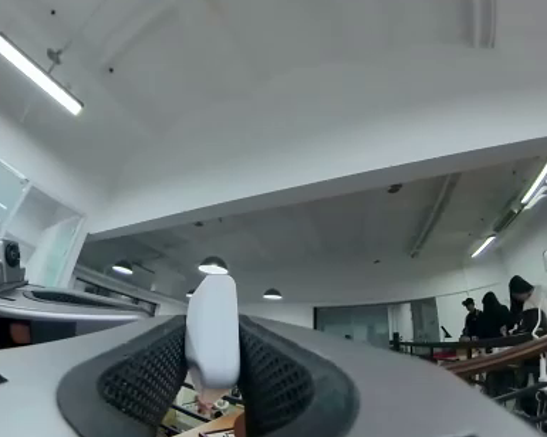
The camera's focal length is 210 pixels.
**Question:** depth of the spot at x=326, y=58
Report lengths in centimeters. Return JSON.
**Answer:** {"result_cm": 238.7}

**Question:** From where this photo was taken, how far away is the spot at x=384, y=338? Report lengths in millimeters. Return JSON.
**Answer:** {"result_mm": 6603}

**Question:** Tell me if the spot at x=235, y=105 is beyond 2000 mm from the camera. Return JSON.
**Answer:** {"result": true}

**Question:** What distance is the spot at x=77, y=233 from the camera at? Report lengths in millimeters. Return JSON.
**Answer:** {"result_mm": 2491}

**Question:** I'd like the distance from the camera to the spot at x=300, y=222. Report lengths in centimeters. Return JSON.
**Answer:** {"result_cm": 530.6}

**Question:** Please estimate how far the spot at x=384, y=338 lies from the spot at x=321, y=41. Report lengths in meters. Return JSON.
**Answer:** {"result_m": 7.964}

